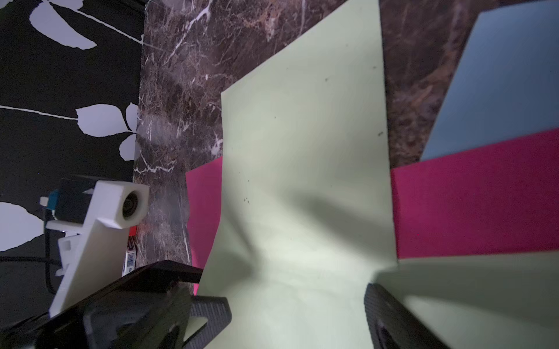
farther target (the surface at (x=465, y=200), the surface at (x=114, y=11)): The surface at (x=114, y=11).
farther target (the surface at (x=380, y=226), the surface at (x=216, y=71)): The surface at (x=216, y=71).
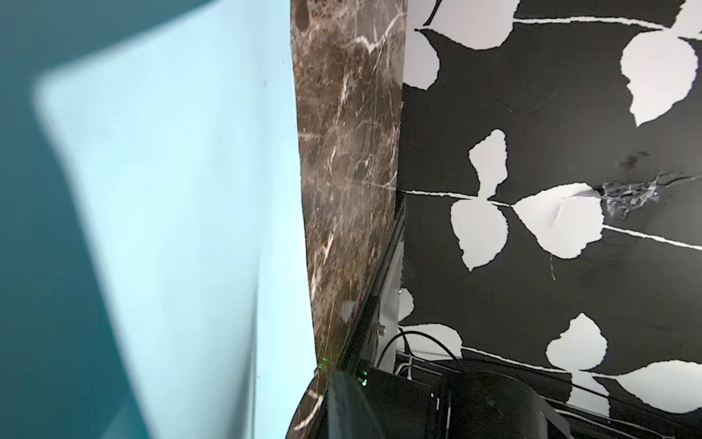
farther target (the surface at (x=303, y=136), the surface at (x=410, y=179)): The surface at (x=410, y=179).
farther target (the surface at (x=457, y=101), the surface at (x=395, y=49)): The surface at (x=457, y=101).
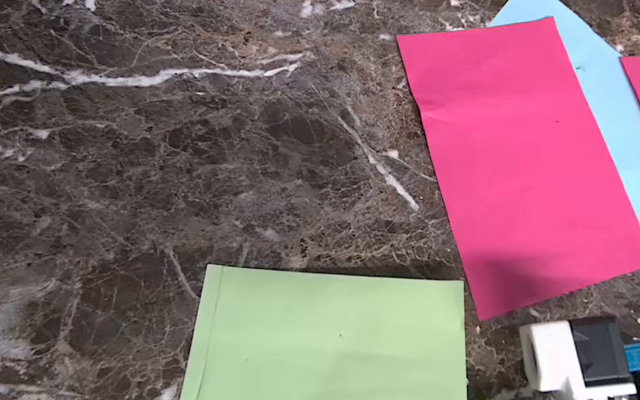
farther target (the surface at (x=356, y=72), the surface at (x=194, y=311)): The surface at (x=356, y=72).
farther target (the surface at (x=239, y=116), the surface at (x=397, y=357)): The surface at (x=239, y=116).
